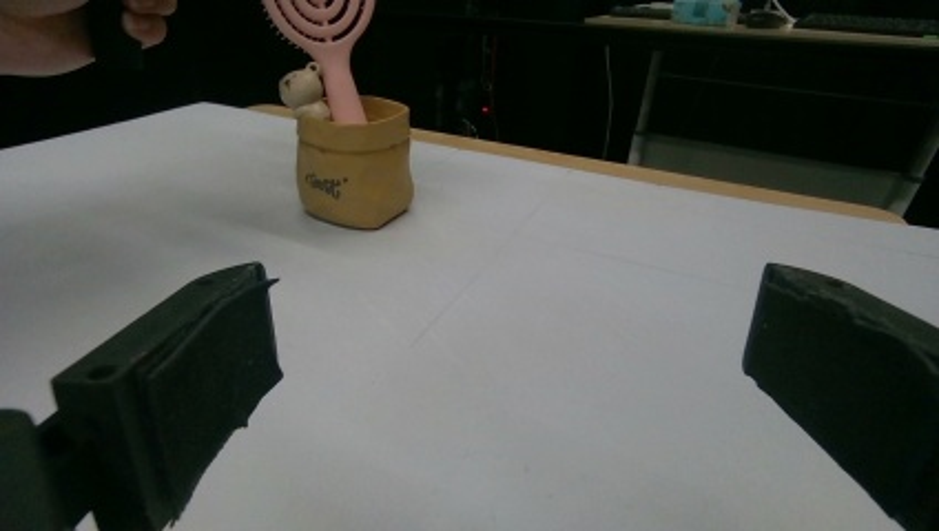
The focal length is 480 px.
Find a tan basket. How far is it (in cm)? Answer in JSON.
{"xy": [353, 158], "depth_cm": 31.3}
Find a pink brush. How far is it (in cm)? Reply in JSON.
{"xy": [322, 25], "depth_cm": 30.8}
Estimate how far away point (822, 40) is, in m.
0.904
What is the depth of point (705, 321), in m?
0.258
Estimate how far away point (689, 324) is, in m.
0.255
